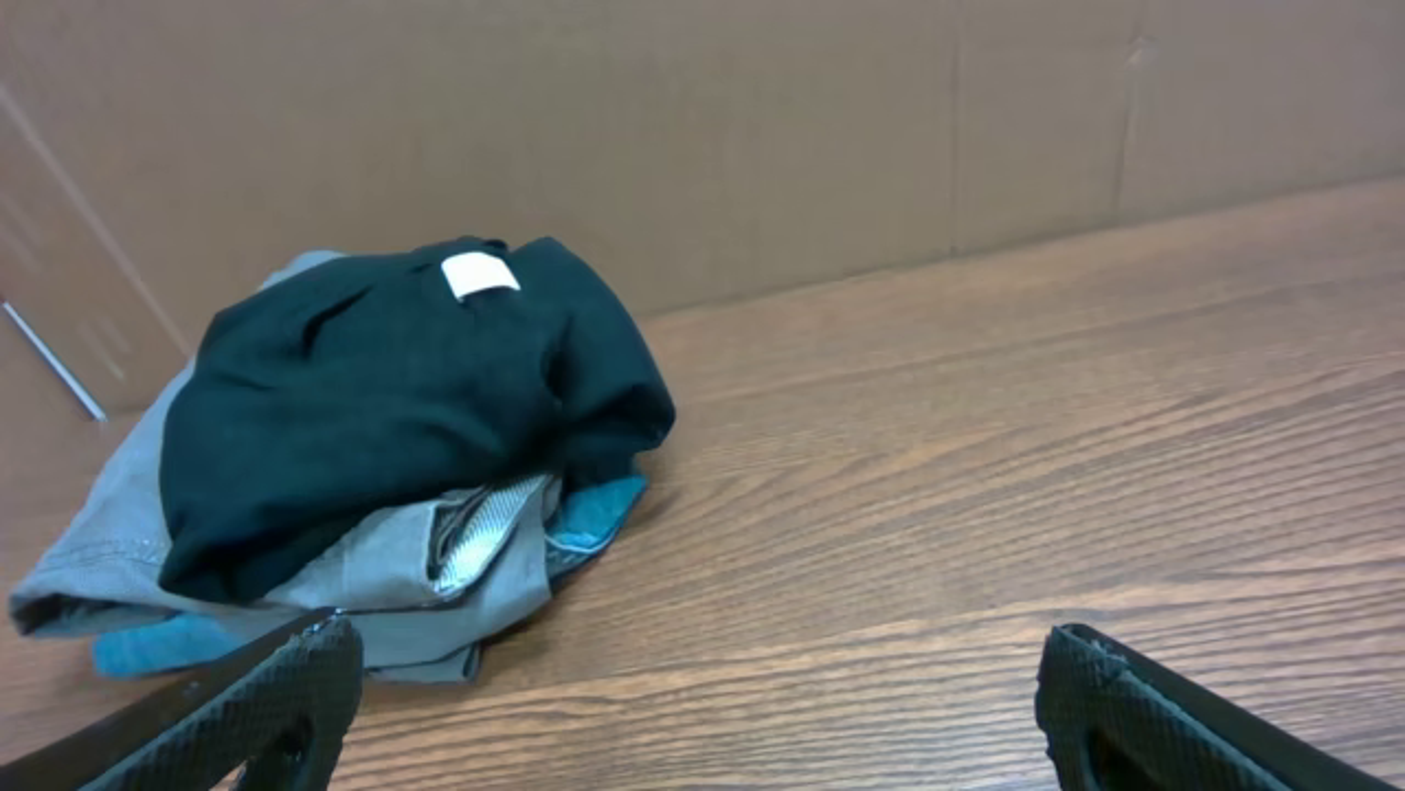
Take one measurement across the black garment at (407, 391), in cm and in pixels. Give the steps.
True size ≈ 21.2 cm
Opposite edges: (160, 475), (628, 317)
Size in the image = √((628 - 160)² + (475 - 317)²) = 494 px
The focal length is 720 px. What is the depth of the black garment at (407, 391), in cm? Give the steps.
Depth = focal length × true size / size in the image = 720 × 21.2 / 494 = 30.9 cm
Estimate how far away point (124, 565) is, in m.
0.284
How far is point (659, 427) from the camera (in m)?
0.354
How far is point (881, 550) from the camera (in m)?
0.333
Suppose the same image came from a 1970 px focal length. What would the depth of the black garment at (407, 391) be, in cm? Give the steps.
Depth = focal length × true size / size in the image = 1970 × 21.2 / 494 = 84.5 cm
